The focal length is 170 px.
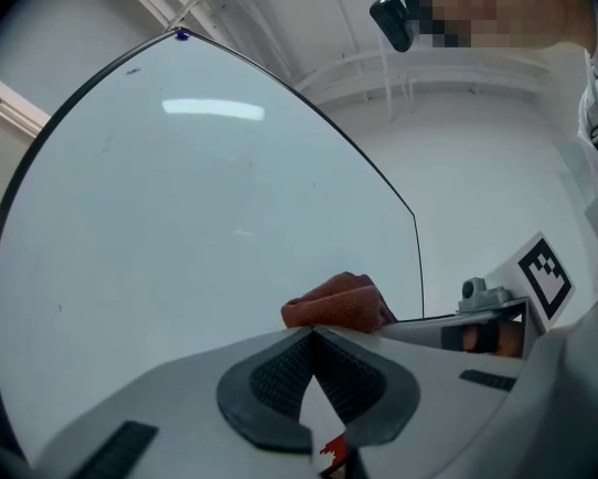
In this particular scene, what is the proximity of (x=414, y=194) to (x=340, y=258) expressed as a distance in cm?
117.9

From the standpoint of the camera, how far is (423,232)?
994mm

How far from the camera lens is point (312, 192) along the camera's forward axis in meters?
0.32

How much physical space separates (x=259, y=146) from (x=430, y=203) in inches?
51.07

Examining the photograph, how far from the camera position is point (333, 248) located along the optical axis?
0.32m

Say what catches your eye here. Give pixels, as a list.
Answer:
- cloth (335, 301)

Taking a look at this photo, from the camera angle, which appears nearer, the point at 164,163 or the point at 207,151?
the point at 164,163

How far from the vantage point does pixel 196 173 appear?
0.19 metres

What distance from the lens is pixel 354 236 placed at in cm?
38.1

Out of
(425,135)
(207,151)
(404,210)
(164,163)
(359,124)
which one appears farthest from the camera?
(359,124)

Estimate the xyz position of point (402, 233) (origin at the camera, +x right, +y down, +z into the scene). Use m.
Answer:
(0.439, -0.029, 0.638)

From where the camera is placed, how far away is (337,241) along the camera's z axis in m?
0.34

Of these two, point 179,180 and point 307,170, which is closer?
point 179,180

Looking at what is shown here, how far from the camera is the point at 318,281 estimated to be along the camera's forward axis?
280mm

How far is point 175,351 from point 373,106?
248.0 cm

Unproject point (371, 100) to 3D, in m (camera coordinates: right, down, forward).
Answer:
(0.879, -1.757, 1.649)

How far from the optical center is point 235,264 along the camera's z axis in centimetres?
20.1

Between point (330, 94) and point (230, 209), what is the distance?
2.17 meters
